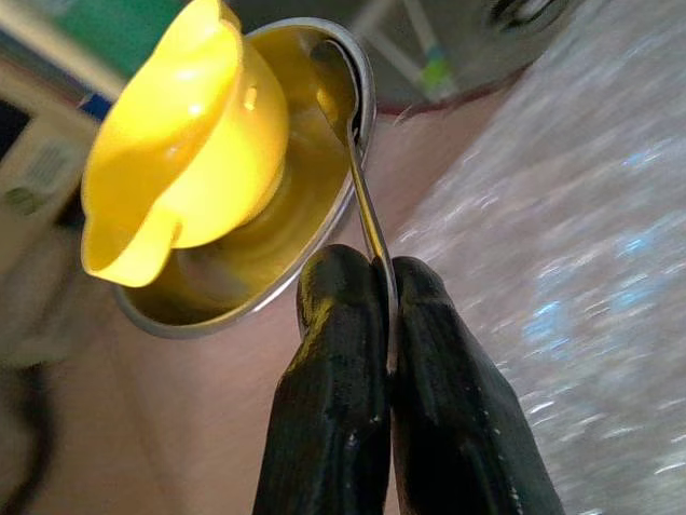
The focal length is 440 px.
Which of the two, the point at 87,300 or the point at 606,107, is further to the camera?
the point at 87,300

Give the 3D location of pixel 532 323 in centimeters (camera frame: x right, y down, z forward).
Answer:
(5.2, 1.8, 11.9)

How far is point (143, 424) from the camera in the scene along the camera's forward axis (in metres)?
0.215

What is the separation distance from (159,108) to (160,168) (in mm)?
29

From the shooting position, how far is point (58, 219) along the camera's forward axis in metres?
0.301

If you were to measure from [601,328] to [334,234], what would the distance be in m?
0.098

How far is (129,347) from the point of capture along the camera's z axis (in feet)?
0.796

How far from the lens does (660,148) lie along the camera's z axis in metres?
0.118

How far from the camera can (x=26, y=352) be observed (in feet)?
0.853

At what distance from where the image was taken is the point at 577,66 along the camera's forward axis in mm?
139

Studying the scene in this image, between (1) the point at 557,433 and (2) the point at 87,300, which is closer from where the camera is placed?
(1) the point at 557,433

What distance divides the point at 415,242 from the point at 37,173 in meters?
0.258

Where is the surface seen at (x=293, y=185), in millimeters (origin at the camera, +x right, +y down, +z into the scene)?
(-21, -32, 192)

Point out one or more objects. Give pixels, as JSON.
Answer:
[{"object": "steel bowl", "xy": [320, 229]}, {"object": "spoon", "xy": [371, 222]}, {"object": "yellow cup", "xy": [180, 159]}]

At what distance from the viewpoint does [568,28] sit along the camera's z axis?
145 mm

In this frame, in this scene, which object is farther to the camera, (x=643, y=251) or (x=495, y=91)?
(x=495, y=91)

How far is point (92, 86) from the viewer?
27.1 cm

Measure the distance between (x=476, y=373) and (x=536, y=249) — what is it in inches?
2.98
